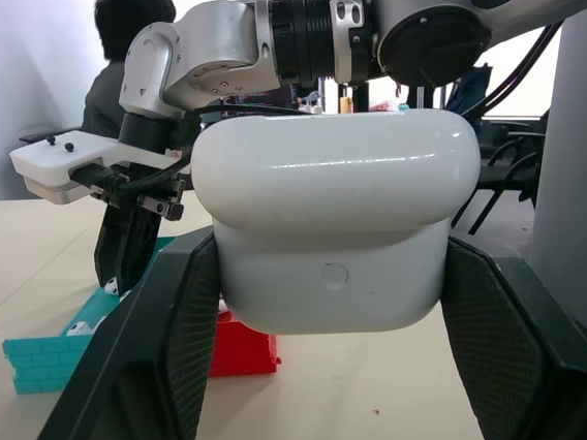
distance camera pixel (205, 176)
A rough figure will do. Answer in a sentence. Measured from the camera, pixel (205, 176) is 8 cm away.
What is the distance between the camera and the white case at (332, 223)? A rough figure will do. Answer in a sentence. The camera sees the white case at (332, 223) at a depth of 7 cm.
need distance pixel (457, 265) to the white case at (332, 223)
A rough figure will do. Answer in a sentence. The real-world distance between pixel (457, 265) and the white case at (332, 223) is approximately 3 cm.
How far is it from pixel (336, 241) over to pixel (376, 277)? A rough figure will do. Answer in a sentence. Measured in 3D, the distance from pixel (336, 241) to pixel (376, 277) is 1 cm.
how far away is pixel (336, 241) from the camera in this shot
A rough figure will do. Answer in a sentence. The camera depth at pixel (336, 241) is 8 cm.
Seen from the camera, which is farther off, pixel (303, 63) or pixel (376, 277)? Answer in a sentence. Of pixel (303, 63) and pixel (376, 277), the more remote from the camera is pixel (303, 63).
